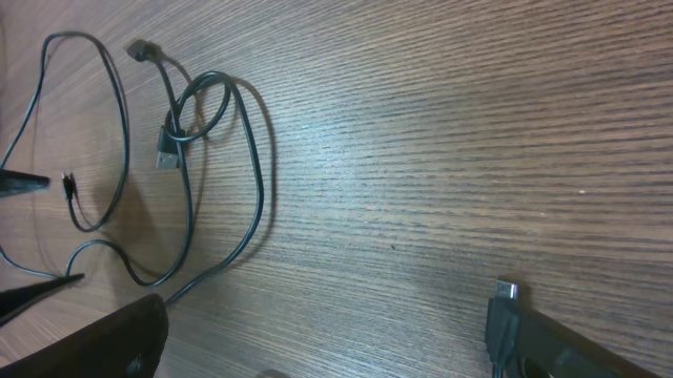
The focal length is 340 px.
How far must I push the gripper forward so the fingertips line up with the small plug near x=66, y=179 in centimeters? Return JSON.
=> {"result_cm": 23.7}
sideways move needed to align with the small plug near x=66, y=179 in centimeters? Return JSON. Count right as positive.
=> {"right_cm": -26.8}
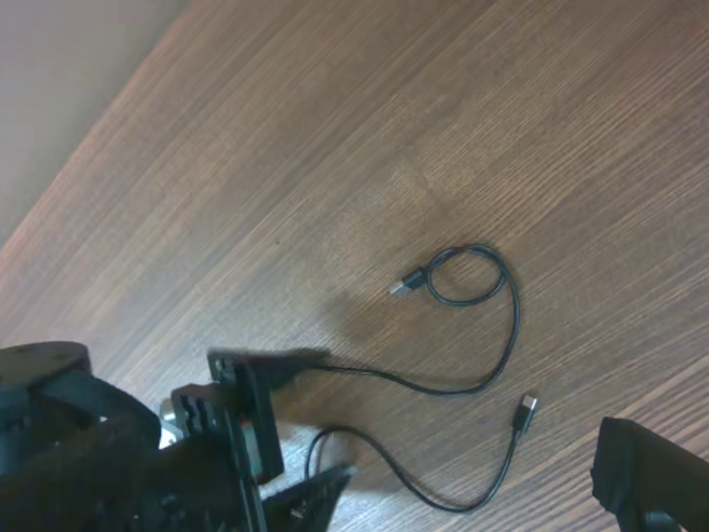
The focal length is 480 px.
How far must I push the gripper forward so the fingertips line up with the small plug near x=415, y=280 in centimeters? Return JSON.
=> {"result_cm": 23.6}
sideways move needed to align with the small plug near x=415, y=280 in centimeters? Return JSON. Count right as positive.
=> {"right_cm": 2.6}
